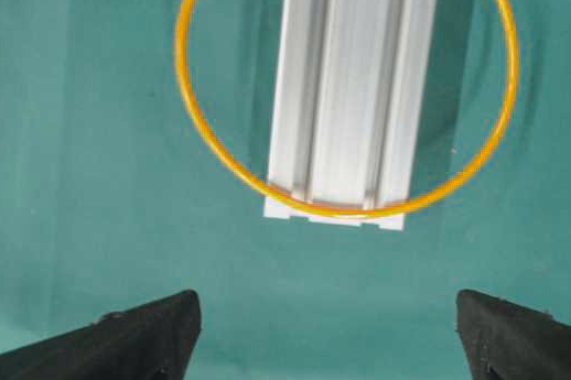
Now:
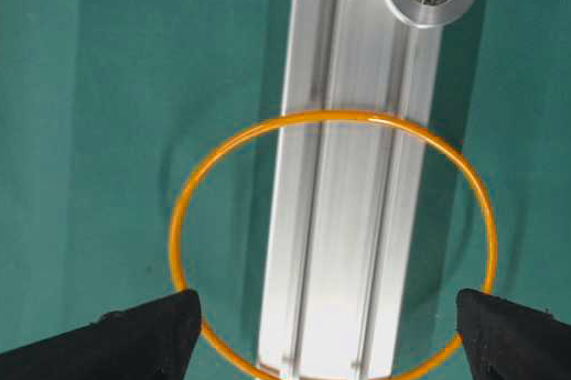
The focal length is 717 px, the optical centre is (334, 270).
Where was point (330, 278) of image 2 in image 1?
[345, 88]
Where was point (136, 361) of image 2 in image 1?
on the gripper
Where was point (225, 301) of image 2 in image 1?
[233, 130]
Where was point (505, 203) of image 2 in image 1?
[525, 26]
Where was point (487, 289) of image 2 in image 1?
[507, 111]
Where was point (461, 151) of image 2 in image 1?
out of view
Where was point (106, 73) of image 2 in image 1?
out of view
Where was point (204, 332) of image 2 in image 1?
[213, 144]
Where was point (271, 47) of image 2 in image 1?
out of view
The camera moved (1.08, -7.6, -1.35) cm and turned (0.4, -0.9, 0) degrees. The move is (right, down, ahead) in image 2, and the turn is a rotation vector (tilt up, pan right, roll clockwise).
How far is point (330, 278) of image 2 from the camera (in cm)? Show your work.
Match in image 1: (345, 88)
Lens distortion: small
Corrected for the turn = (345, 88) rotated by (-0.4, 0.9, 0) degrees = (356, 93)
Shift in y = 93 - 278 = -185 px
Pixels from centre = 93 - 270 = -177 px
Depth = (focal length * move down - pixels from centre * move ahead) / shift = (717 * (-7.6) - (-177) * (-1.35)) / (-185) = (-5449.2 - 238.95) / (-185) = -5688.15 / (-185) = 30.7 cm
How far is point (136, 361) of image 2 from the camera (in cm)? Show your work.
Match in image 1: it moves with the camera, so can't triangulate
Depth by eye ≈ 11.5 cm
